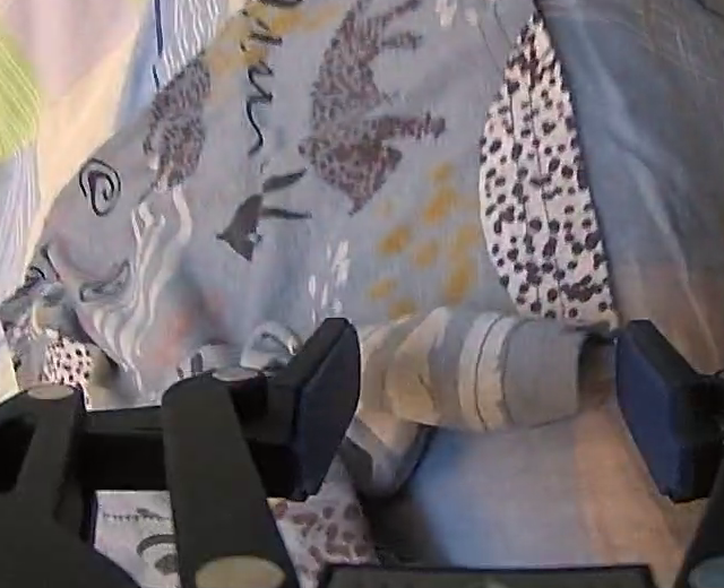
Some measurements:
pixel (x=40, y=98) camera range: 24.8 inches
pixel (x=26, y=120) distance to camera: 25.6 inches
pixel (x=230, y=481) depth value: 3.3 inches
pixel (x=22, y=63) range from camera: 24.3 inches
pixel (x=35, y=487) depth (from camera): 3.2 inches
more distant: pixel (x=267, y=581) or pixel (x=91, y=61): Pixel (x=91, y=61)
